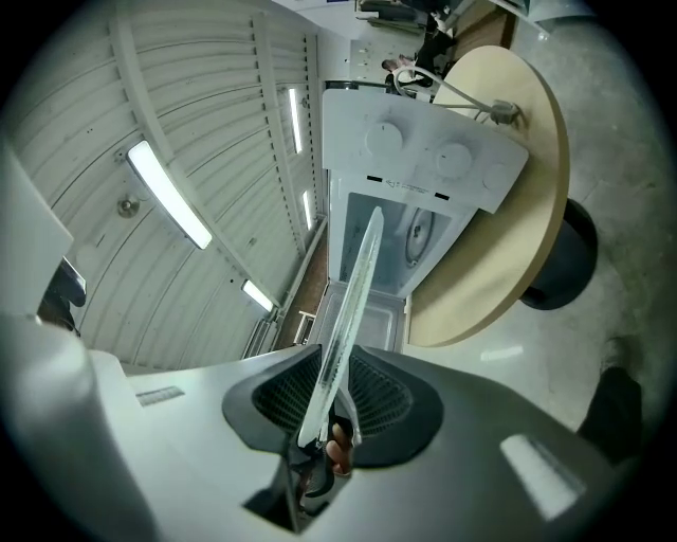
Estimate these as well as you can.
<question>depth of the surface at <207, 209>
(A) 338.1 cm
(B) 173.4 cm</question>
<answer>(B)</answer>
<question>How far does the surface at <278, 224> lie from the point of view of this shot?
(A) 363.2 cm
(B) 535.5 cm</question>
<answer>(A)</answer>
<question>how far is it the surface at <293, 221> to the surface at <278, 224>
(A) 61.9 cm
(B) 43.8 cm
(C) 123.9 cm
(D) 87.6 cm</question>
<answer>(A)</answer>
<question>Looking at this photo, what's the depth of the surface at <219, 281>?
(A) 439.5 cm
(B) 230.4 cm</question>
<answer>(B)</answer>
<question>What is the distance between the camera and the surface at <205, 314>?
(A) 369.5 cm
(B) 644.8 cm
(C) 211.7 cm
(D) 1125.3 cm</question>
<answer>(C)</answer>
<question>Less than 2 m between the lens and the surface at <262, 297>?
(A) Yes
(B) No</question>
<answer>(B)</answer>
